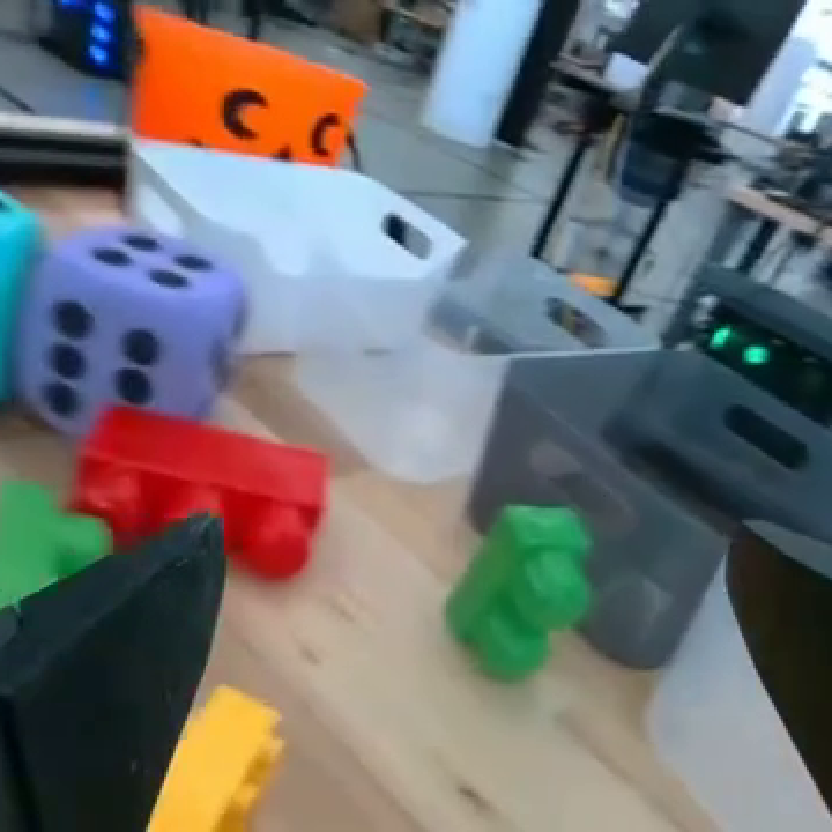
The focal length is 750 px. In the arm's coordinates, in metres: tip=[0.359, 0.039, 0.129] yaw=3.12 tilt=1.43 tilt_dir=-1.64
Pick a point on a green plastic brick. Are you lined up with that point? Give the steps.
Green plastic brick: at (518, 597)
Where the gripper would land if lowered straight down: below the picture
Gap right in the picture ≈ 0.064 m
Gap up in the picture ≈ 0.124 m
Picture right, in the arm's axes = (cos(yaw), sin(yaw)) = (cos(3.12), sin(3.12)) = (-1.000, 0.022)
Picture up, in the arm's axes = (-sin(yaw), cos(yaw)) = (-0.022, -1.000)
Move = gap right × picture right + gap up × picture up = 0.064 × (-1.000, 0.022) + 0.124 × (-0.022, -1.000) = (-0.067, -0.123) m
Target = tip + move = (0.359, 0.039) + (-0.067, -0.123) = (0.292, -0.084) m
Distance to move = √((-0.067)² + (-0.123)²) = 0.140 m
Lined up (within 0.02 m)? 0.140 ≥ 0.02, so no
